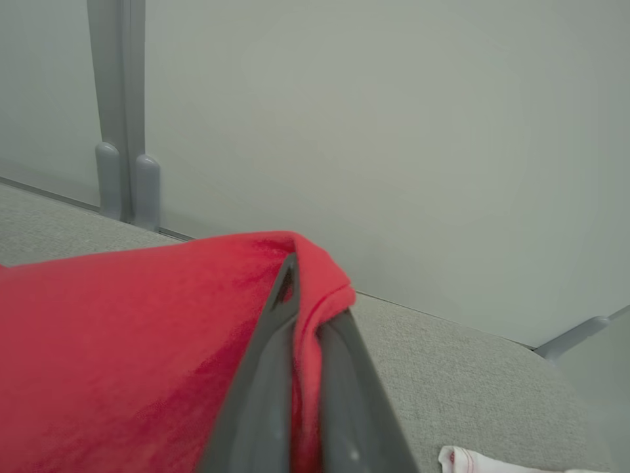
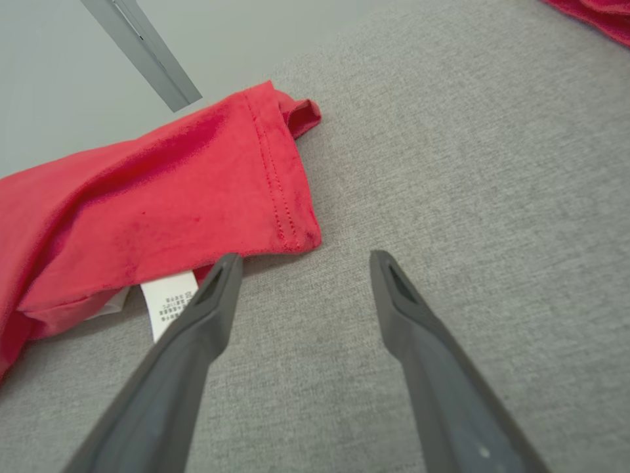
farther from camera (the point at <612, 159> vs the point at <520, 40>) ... The point at <520, 40>.
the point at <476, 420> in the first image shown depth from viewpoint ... 261 millimeters.
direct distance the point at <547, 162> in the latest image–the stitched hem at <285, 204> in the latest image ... 105 millimeters.
